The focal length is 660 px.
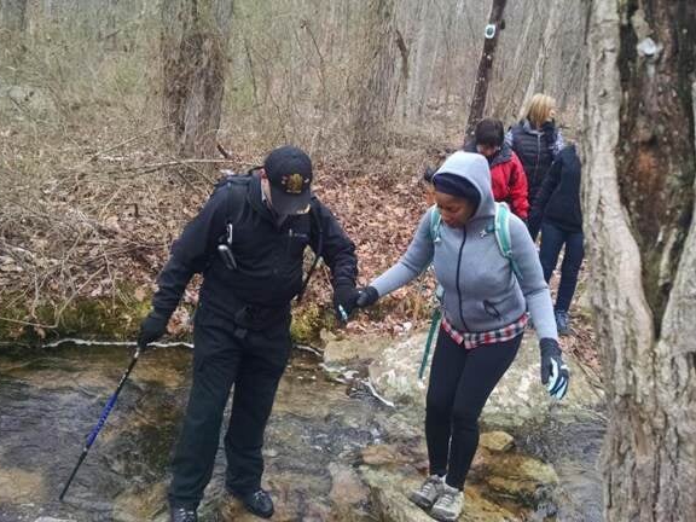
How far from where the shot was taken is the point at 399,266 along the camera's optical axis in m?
3.95

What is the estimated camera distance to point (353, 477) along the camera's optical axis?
4.69 meters

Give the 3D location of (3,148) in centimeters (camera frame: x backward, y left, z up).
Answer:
(-819, 433, 142)

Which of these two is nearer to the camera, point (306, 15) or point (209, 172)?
point (209, 172)

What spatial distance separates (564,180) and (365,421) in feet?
9.46

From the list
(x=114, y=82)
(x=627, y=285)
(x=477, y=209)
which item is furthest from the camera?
(x=114, y=82)

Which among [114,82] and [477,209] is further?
[114,82]

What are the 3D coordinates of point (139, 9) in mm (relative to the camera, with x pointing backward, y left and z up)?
(-13124, 4166, 5035)

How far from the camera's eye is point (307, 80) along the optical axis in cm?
1174

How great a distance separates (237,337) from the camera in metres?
3.50

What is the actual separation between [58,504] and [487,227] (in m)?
3.09

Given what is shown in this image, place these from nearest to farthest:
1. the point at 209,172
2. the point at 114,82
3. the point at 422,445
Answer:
the point at 422,445, the point at 209,172, the point at 114,82

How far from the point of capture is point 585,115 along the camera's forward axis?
2159 mm

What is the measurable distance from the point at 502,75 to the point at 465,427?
40.7ft

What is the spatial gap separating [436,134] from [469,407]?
13378 millimetres

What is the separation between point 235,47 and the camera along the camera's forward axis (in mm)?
11380

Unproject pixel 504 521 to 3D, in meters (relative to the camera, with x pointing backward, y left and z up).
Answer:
(-4.22, -0.99, -1.65)

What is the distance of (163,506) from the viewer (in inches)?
161

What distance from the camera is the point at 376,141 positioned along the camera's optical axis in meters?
11.9

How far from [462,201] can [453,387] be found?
1.08m

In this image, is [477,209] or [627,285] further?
[477,209]

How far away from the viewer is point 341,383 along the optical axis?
20.9ft

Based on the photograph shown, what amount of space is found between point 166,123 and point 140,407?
4.92 m
